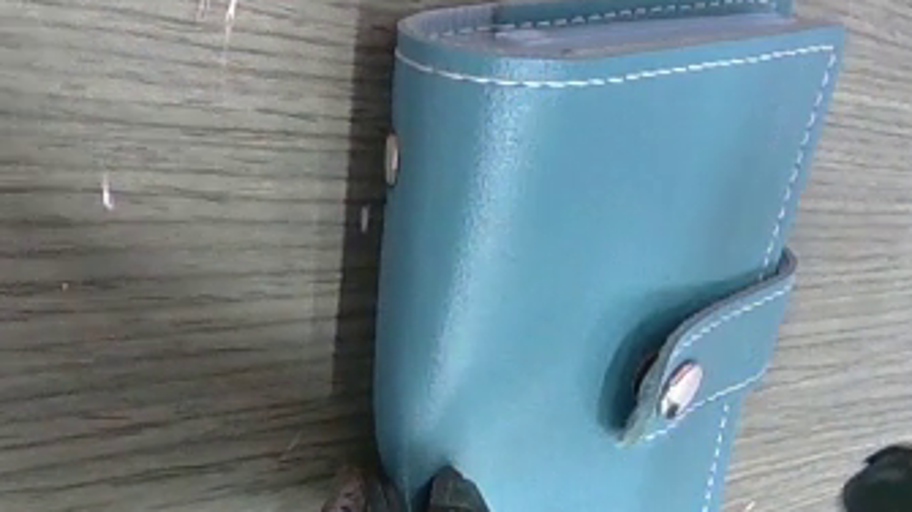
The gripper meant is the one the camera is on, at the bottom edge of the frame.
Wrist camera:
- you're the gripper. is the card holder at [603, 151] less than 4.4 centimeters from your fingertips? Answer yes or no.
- no
